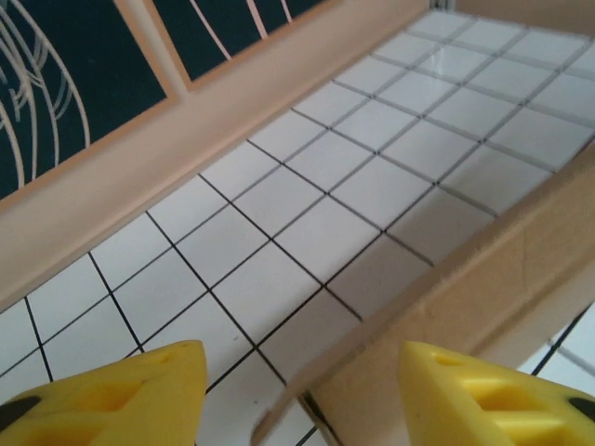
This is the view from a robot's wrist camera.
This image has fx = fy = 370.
Find which of the spot at (265, 44) and the spot at (353, 261) lies farther from the camera.

The farther one is the spot at (265, 44).

The spot at (312, 326) or the spot at (178, 159): which one is nearer the camera?

The spot at (312, 326) is nearer the lens.

What's the depth to the spot at (186, 208)? Roughly is fine.

Roughly 548 mm from the viewpoint.

What depth does the camera see the spot at (352, 67) at? Roughly is fine.

Looks like 684 mm.

dist the spot at (265, 44) to the spot at (352, 67)? Roughly is fine.

It comes to 179 mm.

the camera and the spot at (312, 123) less than 500 mm apart?

nope

Give an estimate of the distance between the spot at (312, 326) and the spot at (353, 261). Roughly is fine.

Somewhere around 90 mm.

Let me check the distance from the spot at (312, 123) to the spot at (178, 159). Roughly is fine.

Around 228 mm, point to point.

